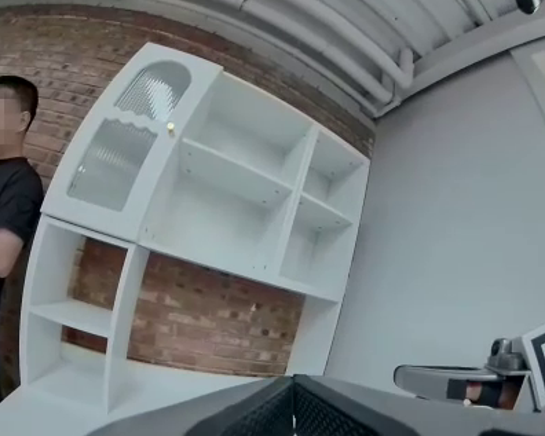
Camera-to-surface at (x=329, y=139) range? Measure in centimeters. The surface at (x=329, y=139) lies at roughly 84.1 centimetres from the camera.
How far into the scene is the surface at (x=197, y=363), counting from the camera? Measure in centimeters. Measured from the camera, the surface at (x=197, y=363) is 72.1 centimetres away.
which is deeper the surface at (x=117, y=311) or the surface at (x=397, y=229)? Of the surface at (x=117, y=311) and the surface at (x=397, y=229), the more remote from the camera is the surface at (x=397, y=229).
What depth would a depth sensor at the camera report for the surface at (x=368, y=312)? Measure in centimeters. Judging by eye, the surface at (x=368, y=312) is 90.6 centimetres from the camera.
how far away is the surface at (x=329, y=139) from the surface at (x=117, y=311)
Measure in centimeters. Between the surface at (x=117, y=311) and the surface at (x=329, y=139), the distance is 93.1 centimetres.
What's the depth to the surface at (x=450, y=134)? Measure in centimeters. Looking through the camera, the surface at (x=450, y=134) is about 88.0 centimetres away.
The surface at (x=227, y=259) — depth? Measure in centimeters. From the lens, the surface at (x=227, y=259) is about 80.1 centimetres away.
